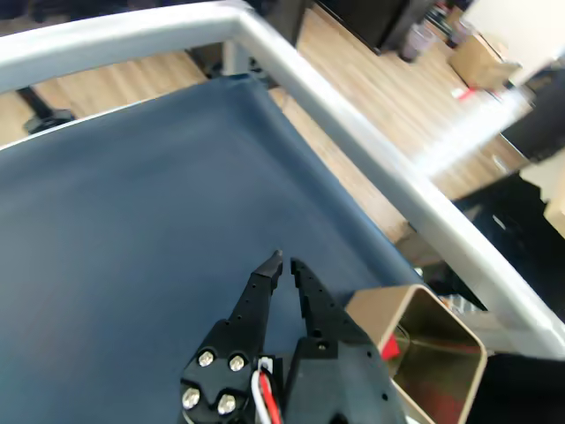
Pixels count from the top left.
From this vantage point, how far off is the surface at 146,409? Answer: About 15.5 cm.
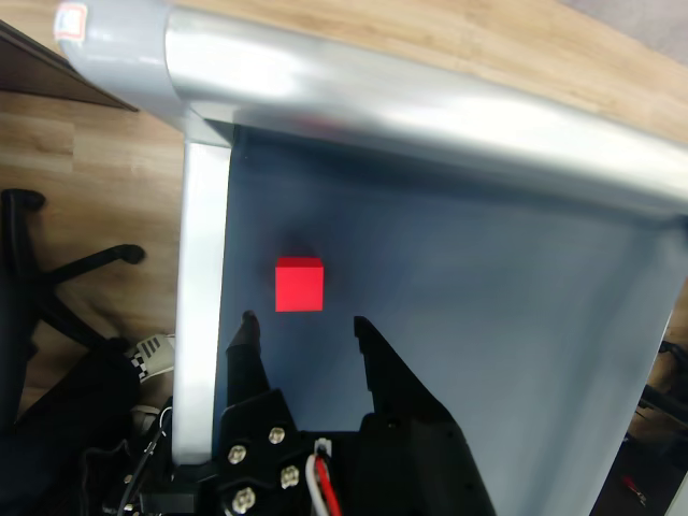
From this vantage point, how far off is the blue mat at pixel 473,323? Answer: About 22.5 cm.
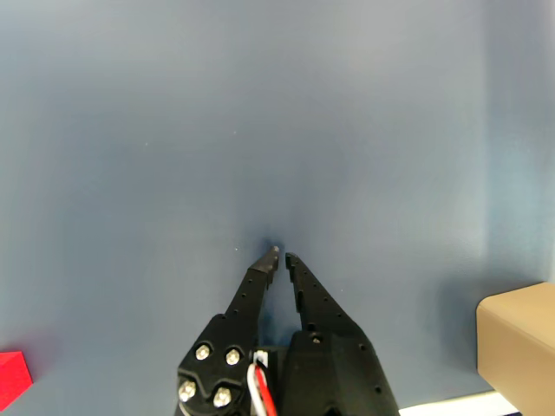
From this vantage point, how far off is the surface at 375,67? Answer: About 14.7 cm.
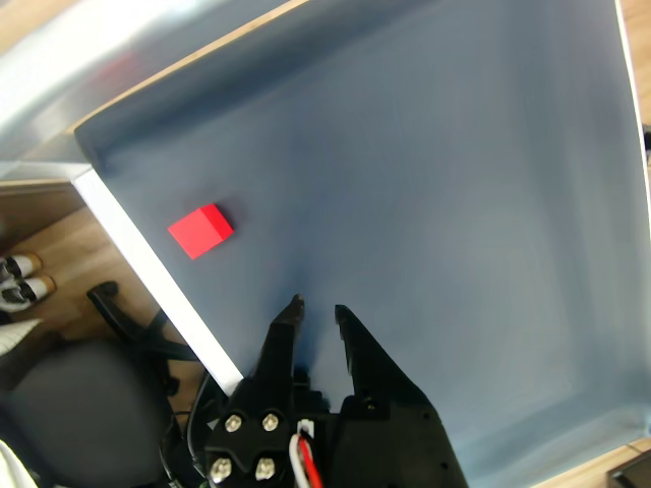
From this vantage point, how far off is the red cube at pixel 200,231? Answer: About 16.7 cm.
